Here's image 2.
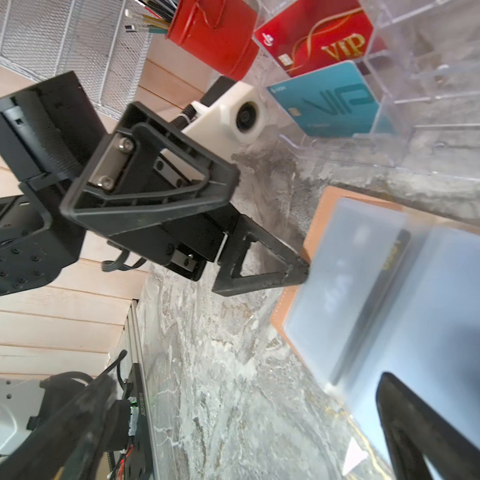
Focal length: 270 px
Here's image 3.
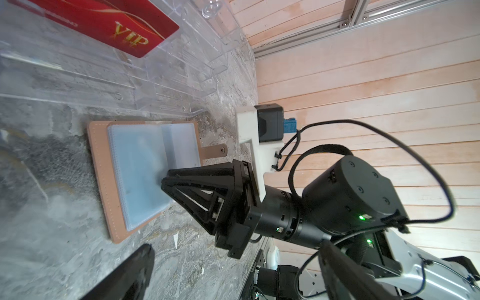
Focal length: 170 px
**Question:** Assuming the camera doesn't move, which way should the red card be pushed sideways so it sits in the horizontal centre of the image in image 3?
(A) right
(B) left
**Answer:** A

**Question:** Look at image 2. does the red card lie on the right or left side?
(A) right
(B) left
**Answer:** A

